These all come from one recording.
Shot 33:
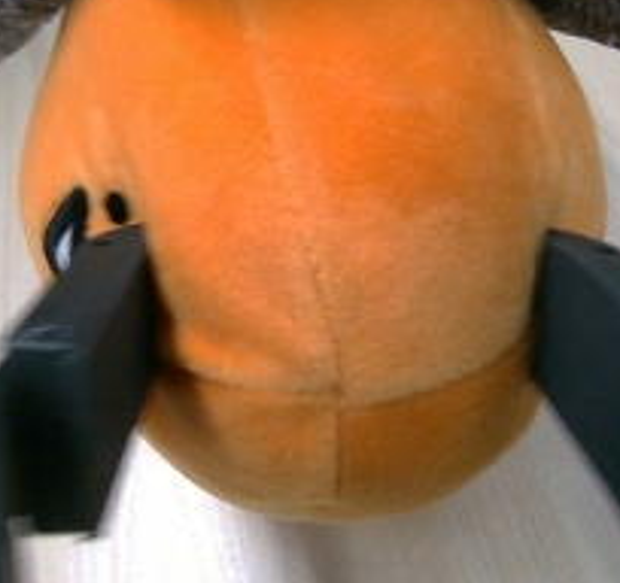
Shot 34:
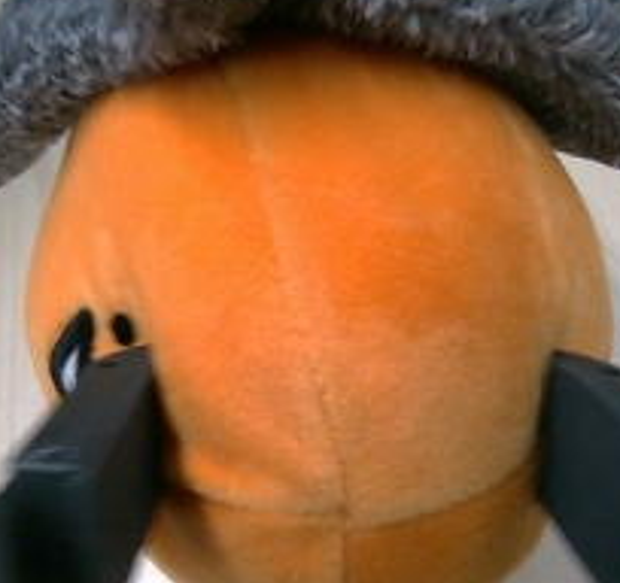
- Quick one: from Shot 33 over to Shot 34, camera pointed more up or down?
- up
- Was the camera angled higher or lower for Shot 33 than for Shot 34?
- lower
